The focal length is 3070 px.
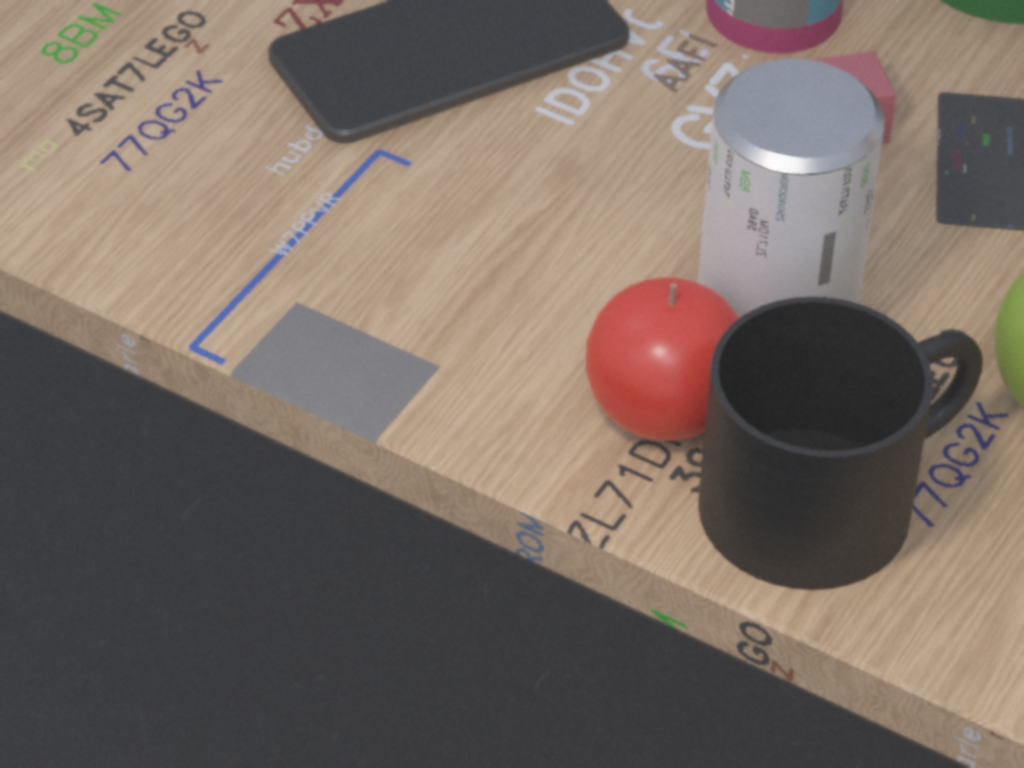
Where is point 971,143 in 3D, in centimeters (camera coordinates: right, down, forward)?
(20.2, -10.6, 134.8)

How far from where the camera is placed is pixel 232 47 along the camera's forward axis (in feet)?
4.544

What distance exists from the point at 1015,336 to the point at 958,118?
0.189 m

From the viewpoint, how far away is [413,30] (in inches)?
54.44

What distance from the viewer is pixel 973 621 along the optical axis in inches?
45.73

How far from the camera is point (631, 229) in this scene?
1.307 meters

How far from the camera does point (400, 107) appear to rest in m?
1.346

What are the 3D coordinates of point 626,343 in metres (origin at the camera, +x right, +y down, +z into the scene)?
(0.044, -0.016, 1.186)

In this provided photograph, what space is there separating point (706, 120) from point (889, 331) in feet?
0.727

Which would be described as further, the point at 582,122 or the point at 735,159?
the point at 582,122

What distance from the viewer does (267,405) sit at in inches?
49.01

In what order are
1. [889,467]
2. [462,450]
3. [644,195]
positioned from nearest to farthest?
[889,467] < [462,450] < [644,195]

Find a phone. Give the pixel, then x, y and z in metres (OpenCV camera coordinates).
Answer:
[434, 57], at (-0.035, -0.146, 1.370)

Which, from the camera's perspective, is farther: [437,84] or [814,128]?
[437,84]

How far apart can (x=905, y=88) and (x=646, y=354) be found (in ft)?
0.850

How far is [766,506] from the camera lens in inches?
45.02

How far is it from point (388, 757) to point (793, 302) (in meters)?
0.926

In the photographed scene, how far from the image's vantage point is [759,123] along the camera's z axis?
3.844ft
